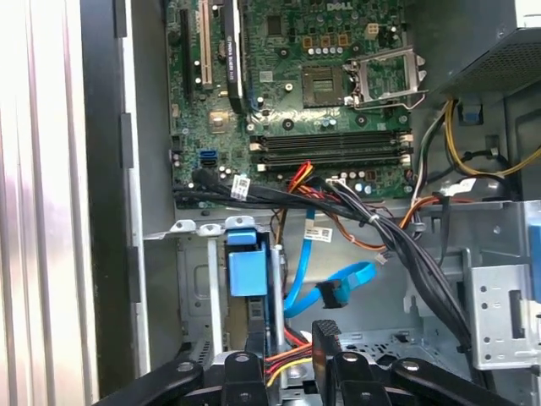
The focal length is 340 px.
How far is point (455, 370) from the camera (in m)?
0.277
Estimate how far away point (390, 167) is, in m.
0.342
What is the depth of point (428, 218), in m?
0.313
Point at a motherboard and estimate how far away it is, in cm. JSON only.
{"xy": [275, 79], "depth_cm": 34.4}
